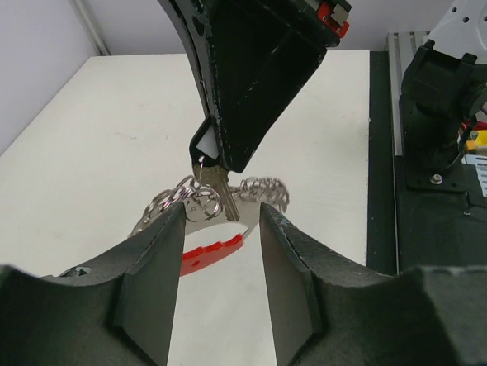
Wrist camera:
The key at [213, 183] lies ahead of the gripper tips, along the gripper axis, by 1.2 inches.
